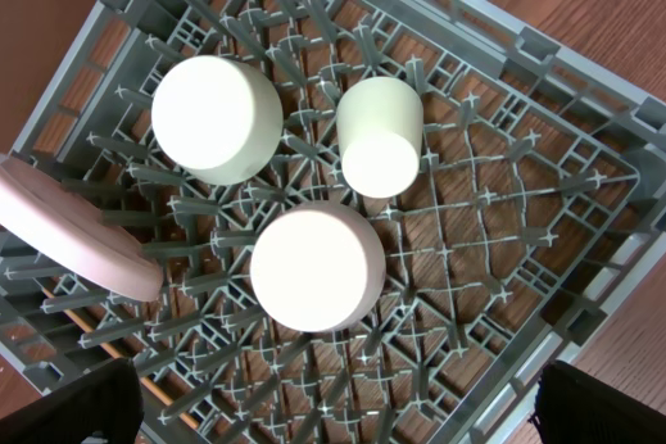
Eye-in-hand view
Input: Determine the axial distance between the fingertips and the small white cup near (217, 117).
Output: 29.0 cm.
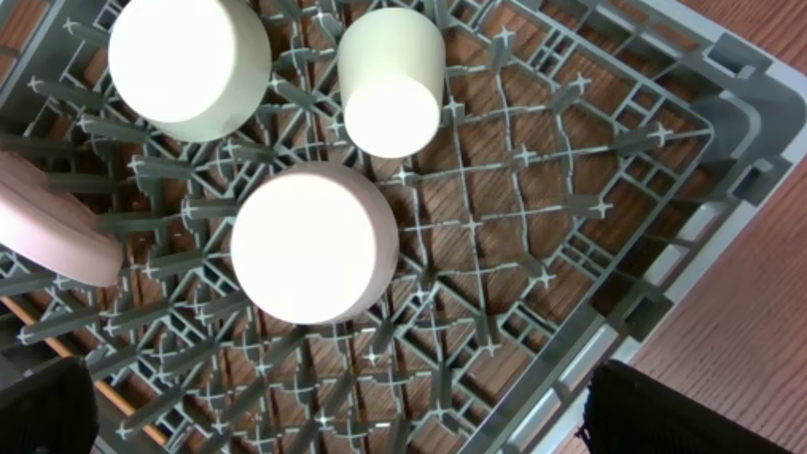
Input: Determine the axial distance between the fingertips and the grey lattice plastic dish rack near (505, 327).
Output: 24.0 cm.
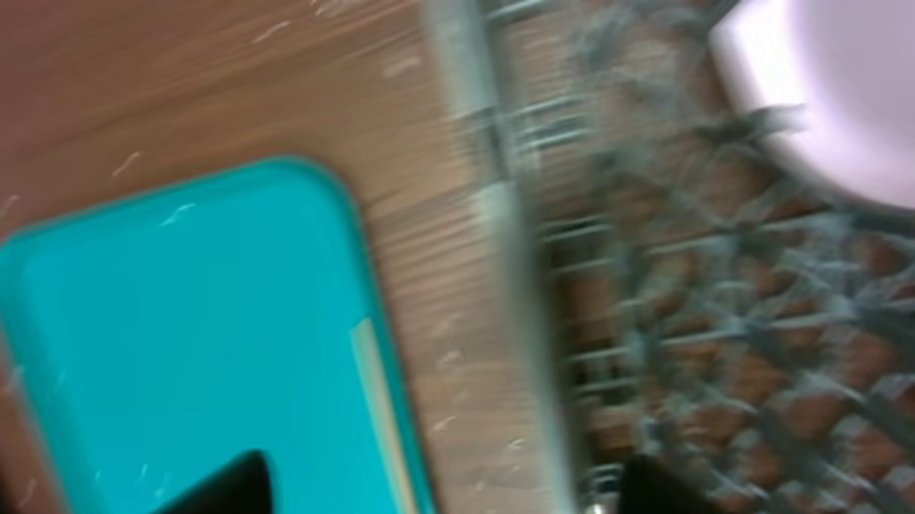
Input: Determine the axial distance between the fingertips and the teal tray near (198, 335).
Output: 25.9 cm.
